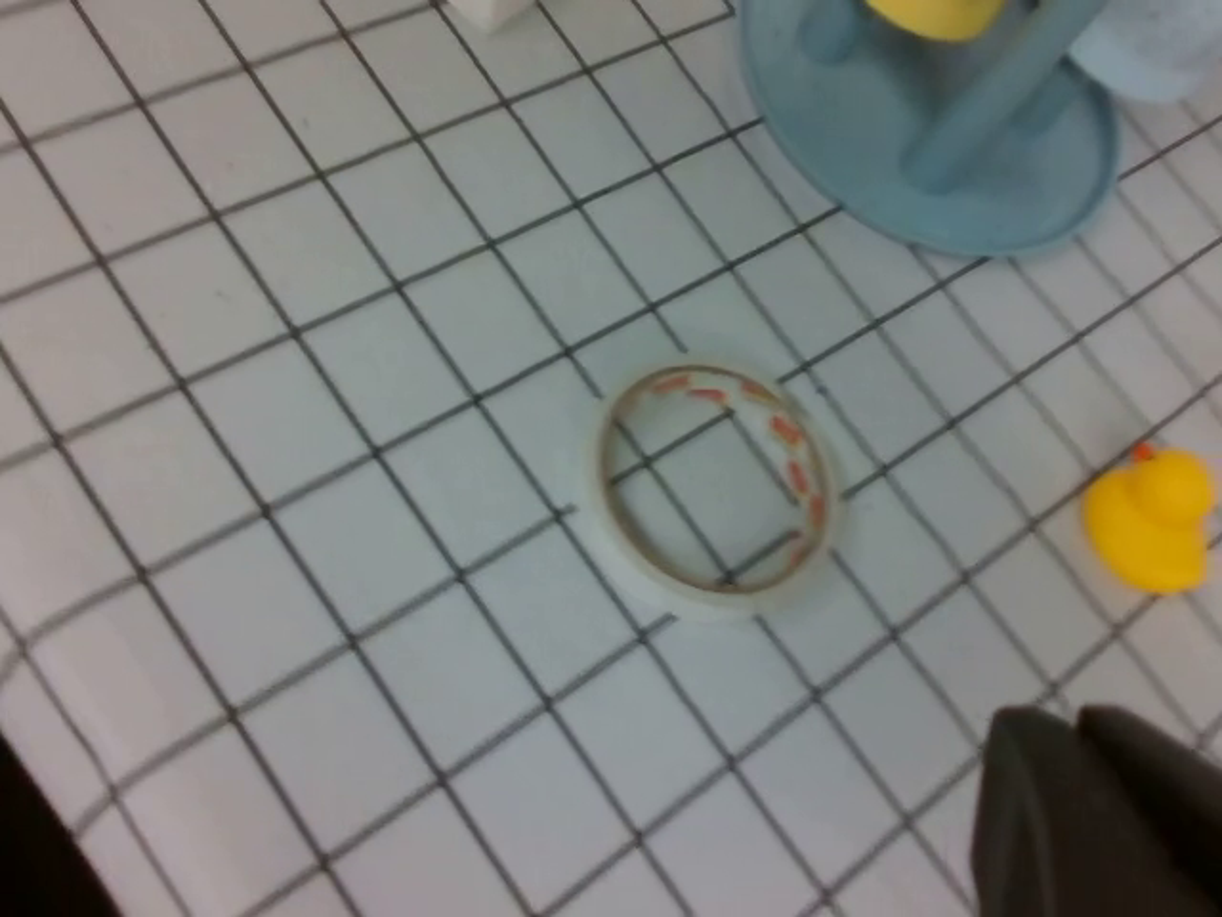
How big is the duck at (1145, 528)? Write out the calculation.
Real span ~ 5.1 cm
Endpoints: (1138, 589), (1156, 447)
Span in the image = sqrt((1156 - 1138)**2 + (589 - 447)**2) = 143 px
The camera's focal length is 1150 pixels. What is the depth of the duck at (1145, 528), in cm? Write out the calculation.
Distance = focal length * real span / span in the image = 1150 * 5.1 / 143 = 41.0 cm
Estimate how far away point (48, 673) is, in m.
0.313
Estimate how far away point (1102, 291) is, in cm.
47.1
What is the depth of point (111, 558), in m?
0.327
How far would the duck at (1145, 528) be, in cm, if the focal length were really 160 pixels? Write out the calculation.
Distance = focal length * real span / span in the image = 160 * 5.1 / 143 = 5.7 cm
